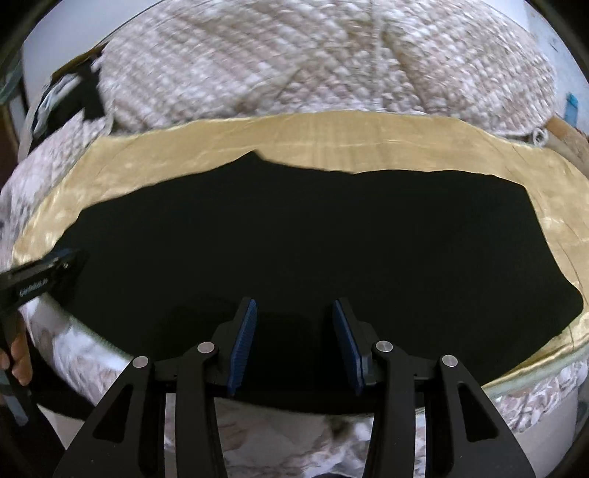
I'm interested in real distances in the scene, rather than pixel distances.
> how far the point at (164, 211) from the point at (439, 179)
0.274 m
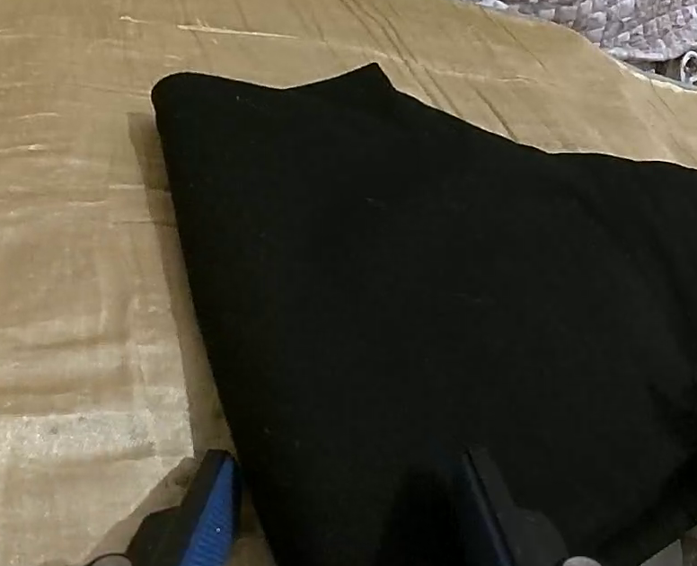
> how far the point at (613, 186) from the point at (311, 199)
0.198 m
